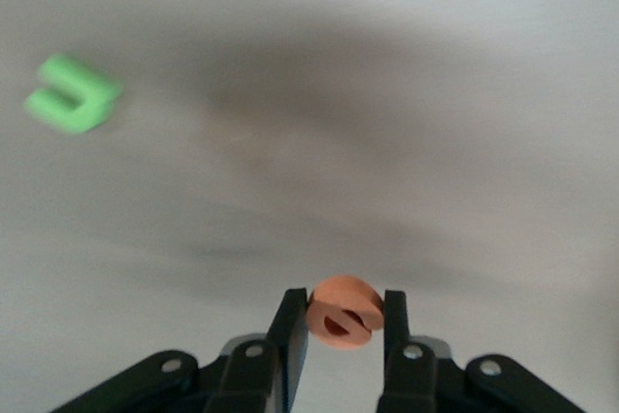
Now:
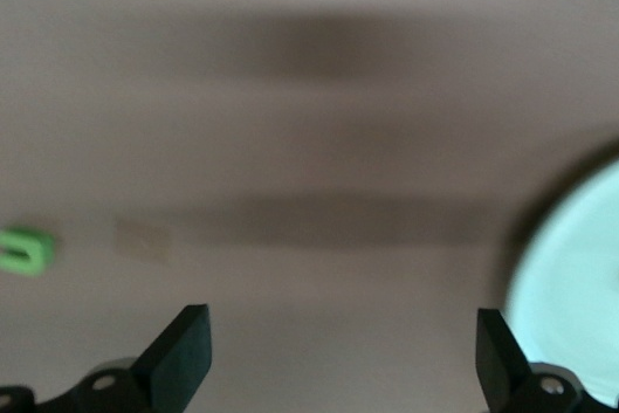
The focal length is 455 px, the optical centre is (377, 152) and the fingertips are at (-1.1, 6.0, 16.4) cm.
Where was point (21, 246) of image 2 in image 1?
[79, 90]
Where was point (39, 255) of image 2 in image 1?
[97, 110]
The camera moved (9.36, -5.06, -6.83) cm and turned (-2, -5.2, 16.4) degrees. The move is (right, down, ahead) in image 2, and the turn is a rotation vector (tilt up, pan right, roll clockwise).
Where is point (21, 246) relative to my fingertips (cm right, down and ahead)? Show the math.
Match in image 1: (79, 90)
Lens distortion: small
Corrected for the turn = (79, 90) rotated by (2, 5.2, -16.4) degrees = (127, 154)
Disparity in x = 127 − 21 = 106 px
Pixels from centre = 127 − 377 = -250 px
Depth = (focal length × move right − pixels from centre × move ahead) / disparity = (455 × 9.36 − (-250) × (-6.83)) / 106 = (4258.8 − 1707.5) / 106 = 2551.3 / 106 = 24.1 cm
Right of the camera ≈ -19.1 cm
Down from the camera ≈ 5.0 cm
Offset = (right, down, depth) − fingertips = (-19.1, 5.0, 24.1) − (-1.1, 6.0, 16.4) = (-18.0, -1.0, 7.7) cm
Would closing now pinch that exact spot? no
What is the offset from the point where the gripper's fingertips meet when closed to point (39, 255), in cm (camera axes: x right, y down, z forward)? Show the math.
Match in image 1: (97, 110)
Lens distortion: small
Corrected for the turn = (97, 110) rotated by (2, 5.2, -16.4) degrees = (148, 168)
Disparity in x = 148 − 39 = 109 px
Pixels from centre = 148 − 377 = -229 px
Depth = (focal length × move right − pixels from centre × move ahead) / disparity = (455 × 9.36 − (-229) × (-6.83)) / 109 = (4258.8 − 1564.07) / 109 = 2694.73 / 109 = 24.7 cm
Right of the camera ≈ -18.6 cm
Down from the camera ≈ 5.7 cm
Offset = (right, down, depth) − fingertips = (-18.6, 5.7, 24.7) − (-1.1, 6.0, 16.4) = (-17.5, -0.3, 8.3) cm
Would closing now pinch that exact spot? no
